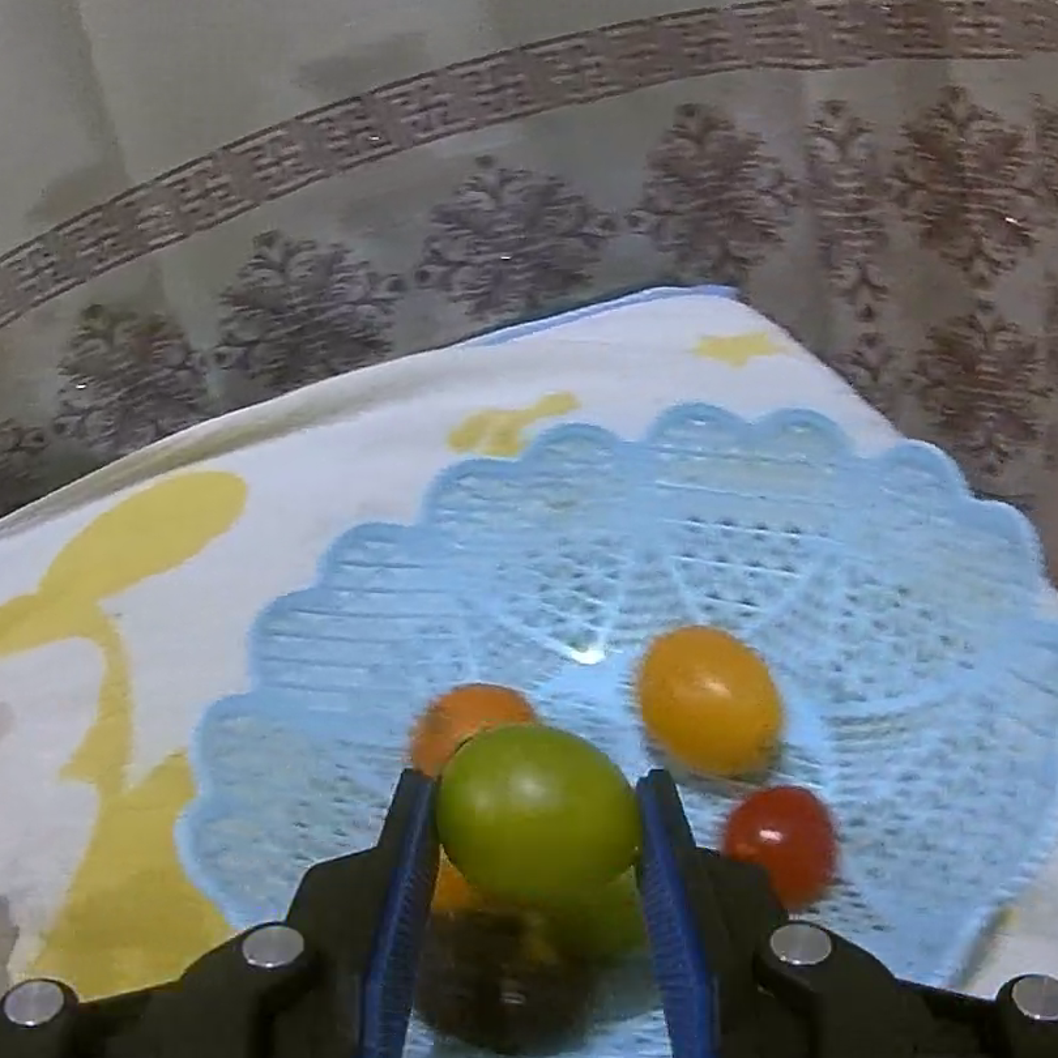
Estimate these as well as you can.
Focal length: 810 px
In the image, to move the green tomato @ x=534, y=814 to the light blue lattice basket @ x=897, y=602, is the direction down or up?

up

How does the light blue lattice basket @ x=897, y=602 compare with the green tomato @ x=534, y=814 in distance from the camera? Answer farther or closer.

farther

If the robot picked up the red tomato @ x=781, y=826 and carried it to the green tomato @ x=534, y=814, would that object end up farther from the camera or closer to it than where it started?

closer

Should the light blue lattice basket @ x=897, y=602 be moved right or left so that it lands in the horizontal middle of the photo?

left

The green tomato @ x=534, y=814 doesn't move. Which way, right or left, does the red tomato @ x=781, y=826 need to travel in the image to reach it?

left

